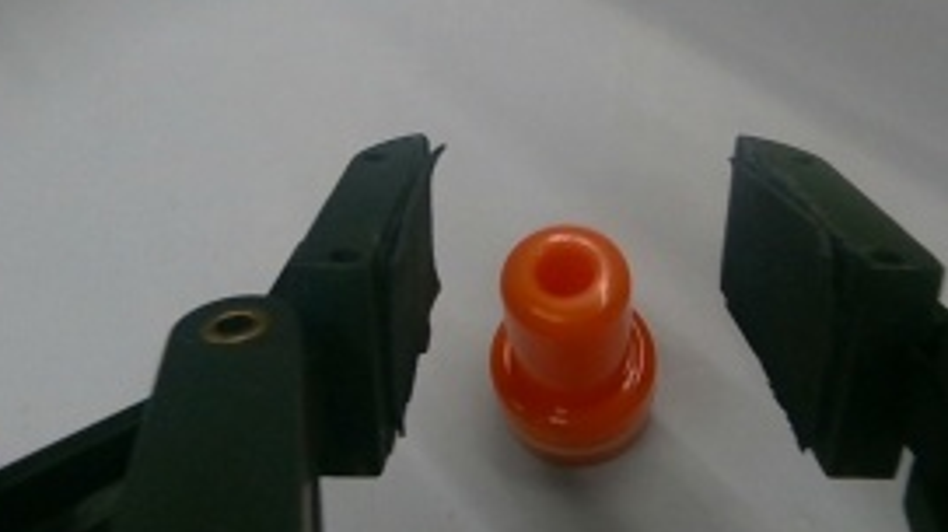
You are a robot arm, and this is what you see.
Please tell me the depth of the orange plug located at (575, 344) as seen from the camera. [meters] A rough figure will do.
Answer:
~0.10 m.
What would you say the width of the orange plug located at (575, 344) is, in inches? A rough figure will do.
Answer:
~1 in.
